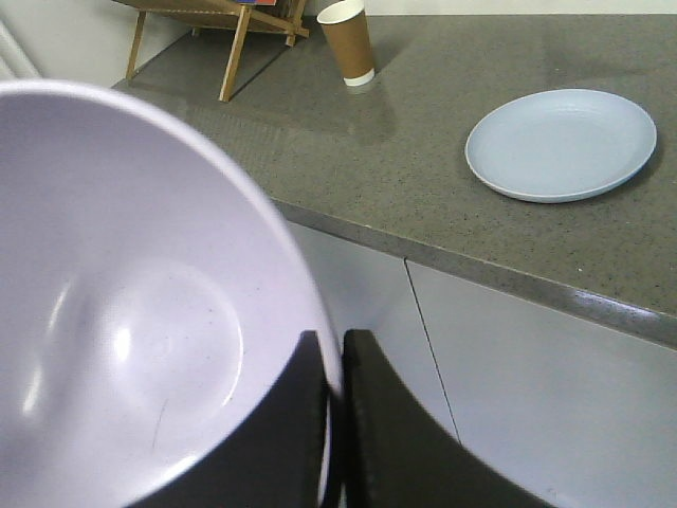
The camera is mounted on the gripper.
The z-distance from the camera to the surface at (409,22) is 113 cm.
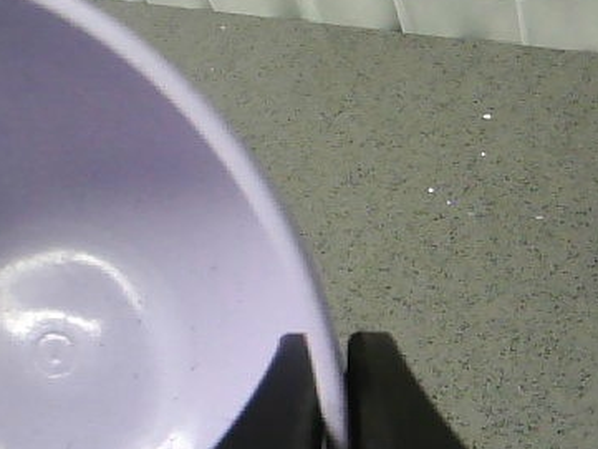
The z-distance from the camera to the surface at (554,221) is 60 cm.
